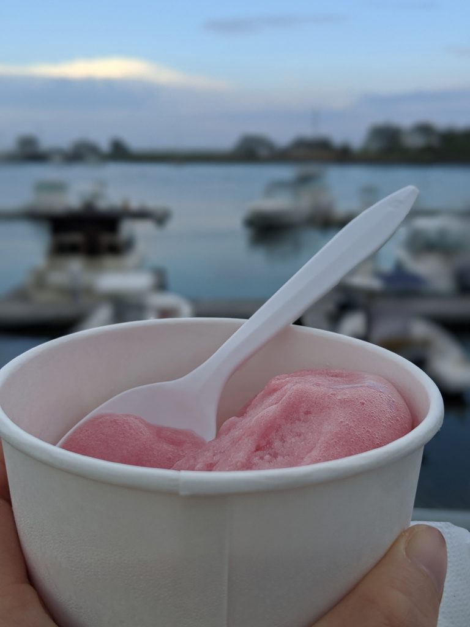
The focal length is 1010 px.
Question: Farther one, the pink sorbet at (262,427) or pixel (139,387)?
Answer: pixel (139,387)

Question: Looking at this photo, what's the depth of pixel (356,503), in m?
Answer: 0.188

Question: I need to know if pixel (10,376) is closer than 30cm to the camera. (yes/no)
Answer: Yes

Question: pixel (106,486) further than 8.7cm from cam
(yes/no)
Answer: Yes

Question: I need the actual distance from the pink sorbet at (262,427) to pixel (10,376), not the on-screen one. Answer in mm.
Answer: 56

